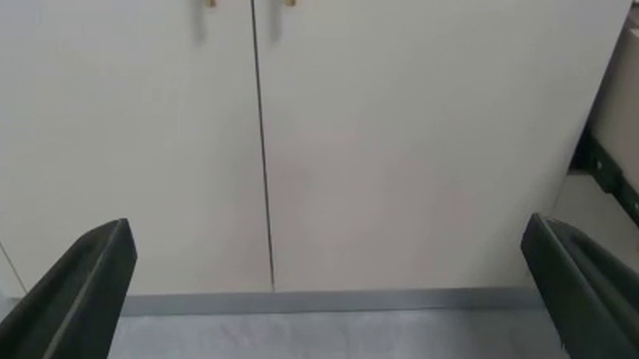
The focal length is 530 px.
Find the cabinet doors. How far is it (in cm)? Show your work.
Pixel: (424, 105)
Edge pixels: (262, 125), (583, 125)
Apparent span = 583 - 262 = 321 px
Real span ~ 41.7 cm
Depth = focal length * real span / apparent span = 530 * 41.7 / 321 = 68.9 cm
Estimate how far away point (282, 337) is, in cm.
98.4
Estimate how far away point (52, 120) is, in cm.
66.4
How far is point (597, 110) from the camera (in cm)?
68.3
